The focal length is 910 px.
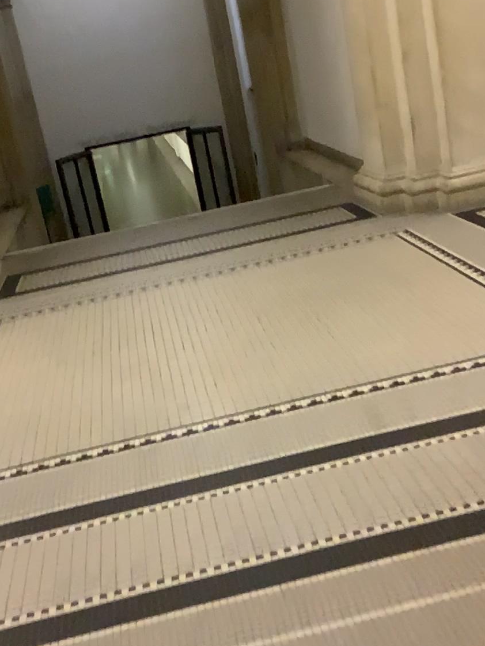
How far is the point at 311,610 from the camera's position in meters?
2.27

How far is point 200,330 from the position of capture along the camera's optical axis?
4540 millimetres

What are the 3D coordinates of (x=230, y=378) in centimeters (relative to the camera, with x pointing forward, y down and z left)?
(387, 23, 5)

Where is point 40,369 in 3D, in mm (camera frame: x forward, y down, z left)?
(4421, 225, 981)

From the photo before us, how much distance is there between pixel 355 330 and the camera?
13.5 feet

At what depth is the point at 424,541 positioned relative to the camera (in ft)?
8.03

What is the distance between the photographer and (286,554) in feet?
8.26

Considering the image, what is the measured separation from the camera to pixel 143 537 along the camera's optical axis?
276cm

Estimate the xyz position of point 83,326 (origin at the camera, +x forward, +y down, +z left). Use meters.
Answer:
(4.98, 0.02, 0.87)

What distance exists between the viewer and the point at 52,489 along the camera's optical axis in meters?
3.19

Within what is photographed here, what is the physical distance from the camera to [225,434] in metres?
3.37

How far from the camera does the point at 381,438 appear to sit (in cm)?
310
